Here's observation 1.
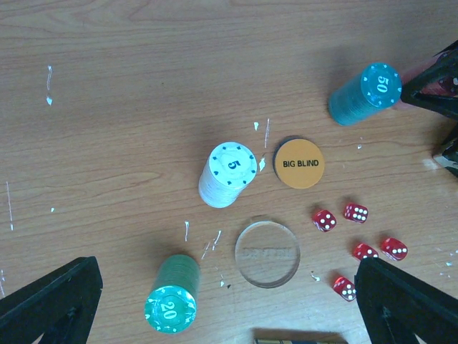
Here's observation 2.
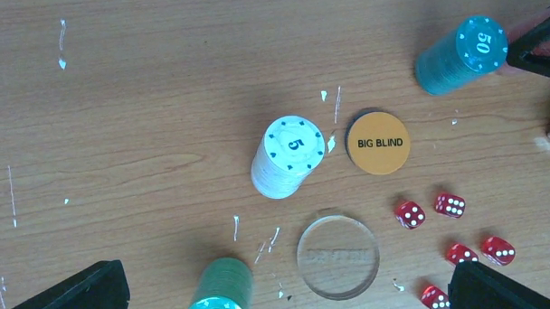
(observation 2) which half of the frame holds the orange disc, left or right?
right
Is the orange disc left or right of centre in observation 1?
right
